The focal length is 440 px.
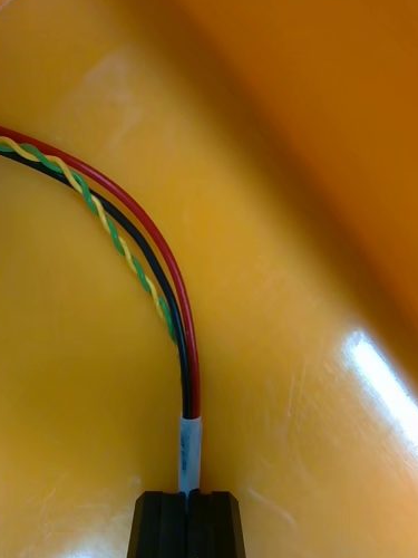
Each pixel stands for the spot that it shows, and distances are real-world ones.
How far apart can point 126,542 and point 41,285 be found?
63mm

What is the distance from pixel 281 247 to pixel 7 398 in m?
0.07

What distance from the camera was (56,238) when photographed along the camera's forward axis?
0.09 metres

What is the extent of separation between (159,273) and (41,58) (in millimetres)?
48

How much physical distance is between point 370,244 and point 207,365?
42mm

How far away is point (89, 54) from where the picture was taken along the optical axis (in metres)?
0.09

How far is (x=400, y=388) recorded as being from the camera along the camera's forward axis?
0.329 feet

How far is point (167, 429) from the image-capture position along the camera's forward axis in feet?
0.32

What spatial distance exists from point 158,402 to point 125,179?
0.158 ft

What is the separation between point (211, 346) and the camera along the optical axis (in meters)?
0.10

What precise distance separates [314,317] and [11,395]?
0.223 feet

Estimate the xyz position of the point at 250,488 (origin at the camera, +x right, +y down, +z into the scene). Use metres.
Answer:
(0.010, 0.048, 0.100)

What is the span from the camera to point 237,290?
0.09 meters

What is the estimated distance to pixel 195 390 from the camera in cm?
9.6

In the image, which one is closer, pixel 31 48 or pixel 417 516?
pixel 31 48

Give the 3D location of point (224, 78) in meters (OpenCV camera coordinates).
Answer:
(0.003, -0.040, 0.088)

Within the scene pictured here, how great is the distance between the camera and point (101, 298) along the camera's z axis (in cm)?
9.2

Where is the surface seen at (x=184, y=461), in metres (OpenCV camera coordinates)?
(-0.006, 0.041, 0.098)

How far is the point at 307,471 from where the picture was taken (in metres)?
0.10
